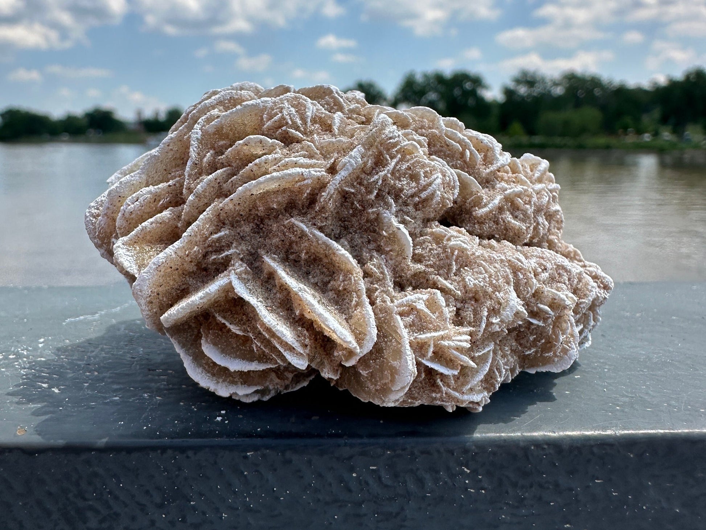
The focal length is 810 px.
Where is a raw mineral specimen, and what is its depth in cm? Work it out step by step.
Location: (347, 249)
Endpoints: (92, 203), (604, 298)
Size in pixels = √((604 − 92)² + (298 − 203)²) = 521 px
Actual size ≈ 10.5 cm
Depth = focal length × actual size / size in pixels = 810 × 10.5 / 521 = 16.3 cm
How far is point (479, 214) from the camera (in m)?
0.179
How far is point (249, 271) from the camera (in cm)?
15.5
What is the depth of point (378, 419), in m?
0.162
